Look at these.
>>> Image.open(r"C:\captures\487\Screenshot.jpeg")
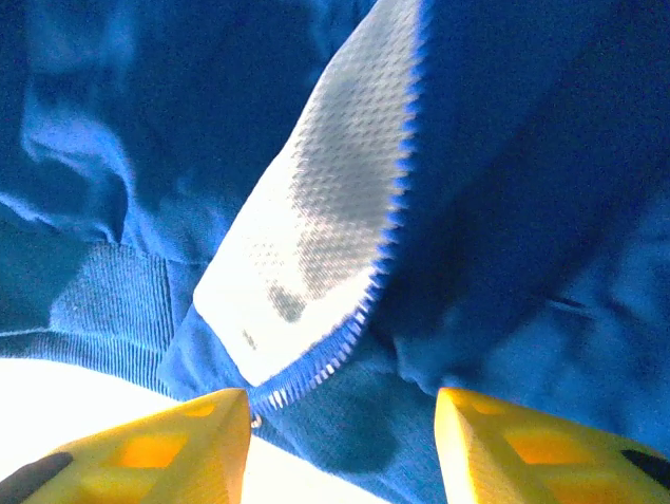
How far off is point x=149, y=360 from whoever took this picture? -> Roughly 162 mm.
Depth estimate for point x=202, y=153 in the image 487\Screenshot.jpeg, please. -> Roughly 125 mm.
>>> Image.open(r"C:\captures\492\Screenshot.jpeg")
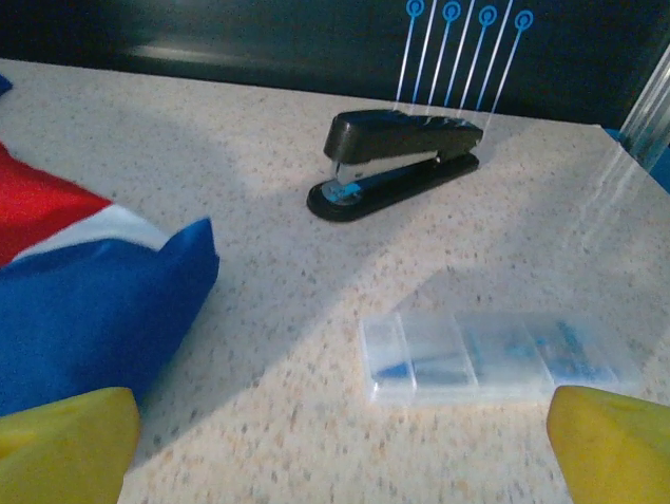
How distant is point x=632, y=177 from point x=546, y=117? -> Roughly 138 mm.
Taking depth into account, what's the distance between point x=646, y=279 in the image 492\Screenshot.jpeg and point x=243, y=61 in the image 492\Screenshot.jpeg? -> Roughly 418 mm.
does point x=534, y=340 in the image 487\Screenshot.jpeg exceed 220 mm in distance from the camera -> No.
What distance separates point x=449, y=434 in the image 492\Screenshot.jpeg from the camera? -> Roughly 170 mm.
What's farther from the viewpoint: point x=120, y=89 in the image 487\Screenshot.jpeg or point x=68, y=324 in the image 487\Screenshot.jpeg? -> Point x=68, y=324 in the image 487\Screenshot.jpeg.
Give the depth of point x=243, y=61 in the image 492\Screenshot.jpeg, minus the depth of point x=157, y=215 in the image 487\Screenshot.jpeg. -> 321 mm.
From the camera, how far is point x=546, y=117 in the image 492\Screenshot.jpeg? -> Roughly 469 mm.
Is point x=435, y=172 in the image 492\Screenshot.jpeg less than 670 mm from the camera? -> Yes.
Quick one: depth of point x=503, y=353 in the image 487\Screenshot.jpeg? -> Roughly 113 mm.
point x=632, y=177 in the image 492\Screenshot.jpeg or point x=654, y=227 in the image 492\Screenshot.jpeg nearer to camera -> Point x=654, y=227 in the image 492\Screenshot.jpeg.
